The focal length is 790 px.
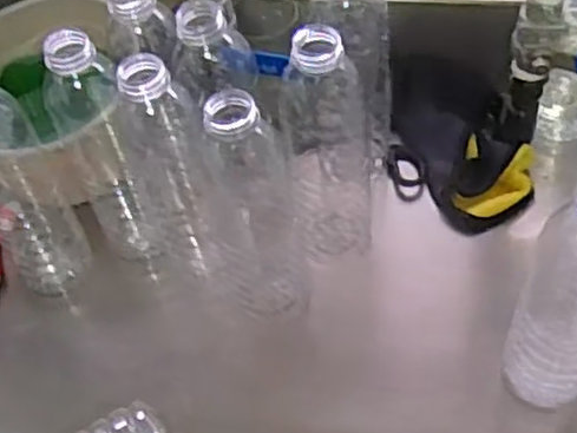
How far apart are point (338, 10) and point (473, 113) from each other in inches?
8.11

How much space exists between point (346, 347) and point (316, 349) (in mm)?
25

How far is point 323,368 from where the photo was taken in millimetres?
625

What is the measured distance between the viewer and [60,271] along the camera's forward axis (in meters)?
0.66

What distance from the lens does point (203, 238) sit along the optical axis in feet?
2.04

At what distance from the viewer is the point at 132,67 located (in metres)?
0.51

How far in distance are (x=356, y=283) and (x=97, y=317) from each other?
0.725ft

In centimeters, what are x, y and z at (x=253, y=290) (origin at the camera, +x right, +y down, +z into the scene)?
(-2.8, 5.9, 62.5)

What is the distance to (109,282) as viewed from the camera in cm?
67.2

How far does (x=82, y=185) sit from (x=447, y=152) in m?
0.30

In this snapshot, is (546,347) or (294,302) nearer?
(546,347)

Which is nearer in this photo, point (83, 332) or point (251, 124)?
point (251, 124)

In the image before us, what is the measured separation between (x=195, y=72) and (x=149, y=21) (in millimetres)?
54

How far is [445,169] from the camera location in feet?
2.22

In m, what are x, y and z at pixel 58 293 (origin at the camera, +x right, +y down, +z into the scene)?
(-0.190, 0.064, 0.659)

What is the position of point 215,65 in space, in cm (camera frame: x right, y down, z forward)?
(-4.9, -10.2, 54.9)

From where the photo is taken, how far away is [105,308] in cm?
67.2

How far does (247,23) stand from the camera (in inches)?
27.69

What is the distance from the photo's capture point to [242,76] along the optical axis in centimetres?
56.2

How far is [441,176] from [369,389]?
7.50 inches

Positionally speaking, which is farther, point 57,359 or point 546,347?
point 57,359
